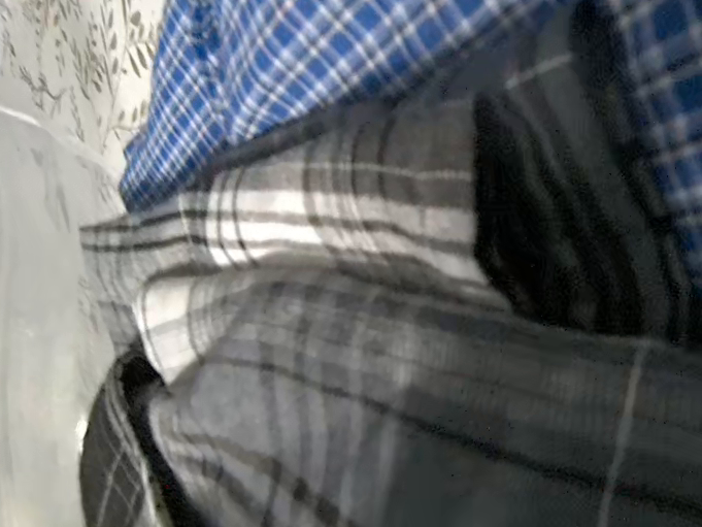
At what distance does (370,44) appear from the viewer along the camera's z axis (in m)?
0.106

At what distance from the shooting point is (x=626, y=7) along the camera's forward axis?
66 mm

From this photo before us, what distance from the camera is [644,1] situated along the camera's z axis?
64 millimetres

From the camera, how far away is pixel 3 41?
0.450 metres
